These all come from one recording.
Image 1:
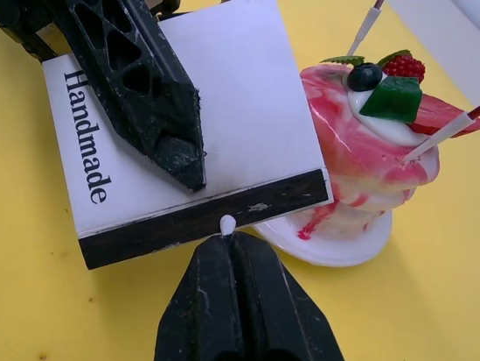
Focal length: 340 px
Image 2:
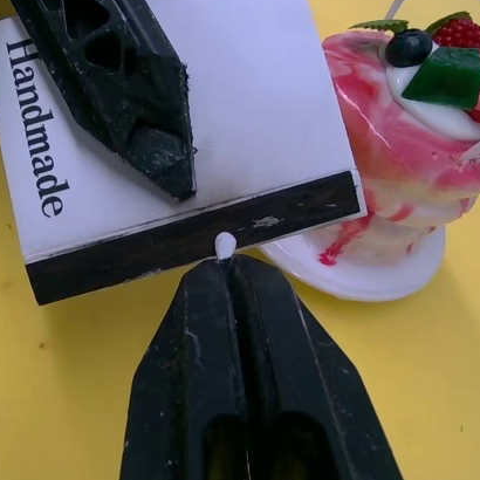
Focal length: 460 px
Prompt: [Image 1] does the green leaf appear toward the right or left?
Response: right

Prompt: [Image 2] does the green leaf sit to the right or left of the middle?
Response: right

